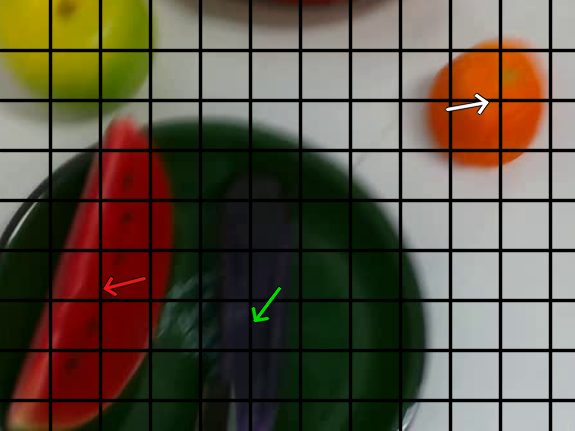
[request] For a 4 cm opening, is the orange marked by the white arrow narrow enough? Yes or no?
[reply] no
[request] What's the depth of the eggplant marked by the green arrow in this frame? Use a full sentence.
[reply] The eggplant marked by the green arrow appears at a camera distance of 37.9 cm.
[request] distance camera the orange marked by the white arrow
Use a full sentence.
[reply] The camera sees the orange marked by the white arrow at a depth of 39.2 cm.
